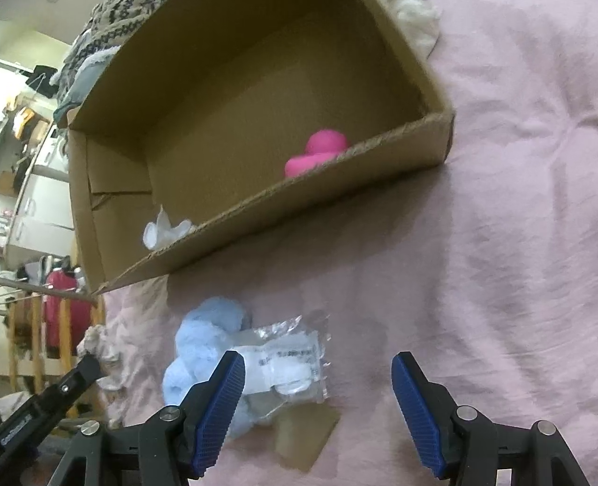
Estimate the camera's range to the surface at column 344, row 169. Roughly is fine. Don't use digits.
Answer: one hundred twelve millimetres
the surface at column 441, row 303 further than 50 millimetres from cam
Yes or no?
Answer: yes
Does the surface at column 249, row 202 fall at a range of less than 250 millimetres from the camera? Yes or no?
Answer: yes
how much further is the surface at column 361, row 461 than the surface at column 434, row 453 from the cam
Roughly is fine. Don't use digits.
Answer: fifty-eight millimetres
